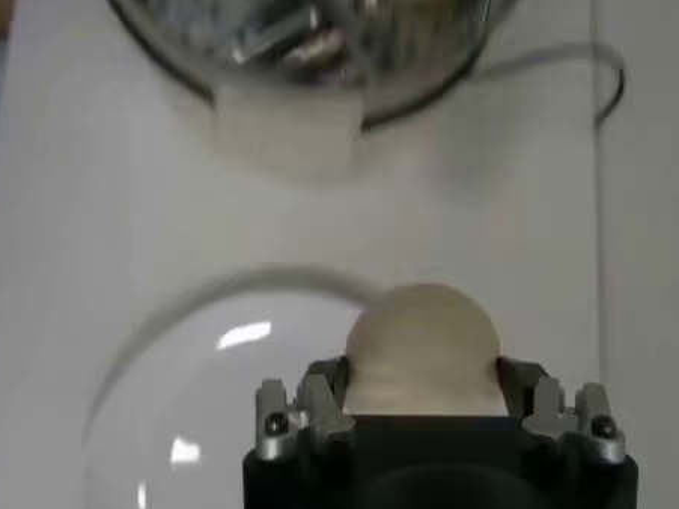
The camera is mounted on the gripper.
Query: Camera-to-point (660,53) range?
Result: 550 mm.
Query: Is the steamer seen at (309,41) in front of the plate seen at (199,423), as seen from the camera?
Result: Yep.
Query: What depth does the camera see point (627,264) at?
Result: 504 mm.
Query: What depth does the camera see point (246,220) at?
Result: 477 mm.
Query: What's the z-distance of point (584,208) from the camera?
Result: 513 mm.
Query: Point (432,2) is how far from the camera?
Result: 362 mm.
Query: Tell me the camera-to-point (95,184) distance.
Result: 469 mm.
